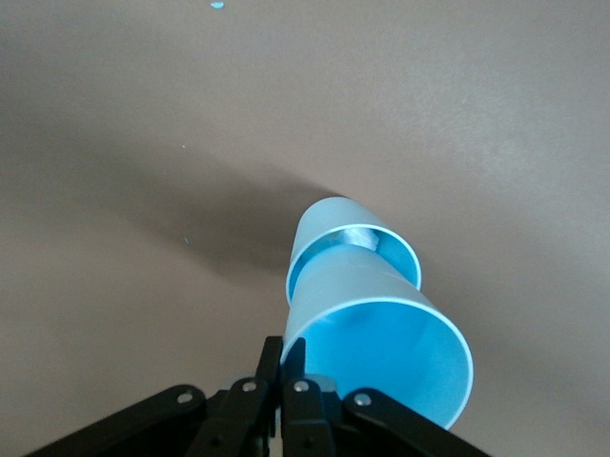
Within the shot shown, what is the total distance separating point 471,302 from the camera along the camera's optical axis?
31.1 centimetres

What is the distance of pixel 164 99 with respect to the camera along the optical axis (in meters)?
0.235

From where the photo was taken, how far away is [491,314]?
317 mm

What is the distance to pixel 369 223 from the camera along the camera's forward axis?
21.9cm

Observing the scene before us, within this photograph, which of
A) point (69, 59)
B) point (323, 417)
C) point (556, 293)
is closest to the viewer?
point (323, 417)

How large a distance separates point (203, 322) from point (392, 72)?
9.24 inches

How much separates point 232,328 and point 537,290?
25.9cm

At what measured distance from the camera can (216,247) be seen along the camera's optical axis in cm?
27.7

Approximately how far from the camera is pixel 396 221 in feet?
0.910

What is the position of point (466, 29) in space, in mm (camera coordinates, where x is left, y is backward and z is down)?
(-100, -230, -128)

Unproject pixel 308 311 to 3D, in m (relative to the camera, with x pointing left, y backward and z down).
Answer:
(0.000, -0.140, 0.030)

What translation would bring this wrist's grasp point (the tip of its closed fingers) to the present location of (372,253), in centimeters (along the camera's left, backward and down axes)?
(-4.7, -4.4, -5.0)

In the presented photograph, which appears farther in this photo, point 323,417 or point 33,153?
point 33,153

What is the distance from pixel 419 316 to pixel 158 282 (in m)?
0.199

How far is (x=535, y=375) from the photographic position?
34.7 cm

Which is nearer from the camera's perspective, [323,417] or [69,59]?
[323,417]

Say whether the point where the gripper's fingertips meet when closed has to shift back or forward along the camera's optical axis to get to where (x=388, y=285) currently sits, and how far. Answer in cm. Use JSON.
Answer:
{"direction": "back", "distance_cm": 2.0}

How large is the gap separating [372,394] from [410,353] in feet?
0.250

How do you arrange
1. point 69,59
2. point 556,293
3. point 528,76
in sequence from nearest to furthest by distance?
1. point 69,59
2. point 528,76
3. point 556,293

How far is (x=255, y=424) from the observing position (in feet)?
0.321

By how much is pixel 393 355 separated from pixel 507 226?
162 mm

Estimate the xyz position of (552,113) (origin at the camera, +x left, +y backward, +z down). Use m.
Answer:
(-0.169, -0.253, -0.082)

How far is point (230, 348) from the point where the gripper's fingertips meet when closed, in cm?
16.4

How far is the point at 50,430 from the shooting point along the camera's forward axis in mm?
336

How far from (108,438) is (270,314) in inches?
8.36

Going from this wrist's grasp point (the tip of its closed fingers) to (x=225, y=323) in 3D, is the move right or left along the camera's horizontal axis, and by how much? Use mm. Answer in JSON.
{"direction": "left", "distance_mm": 58}

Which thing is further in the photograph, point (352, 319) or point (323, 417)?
point (352, 319)
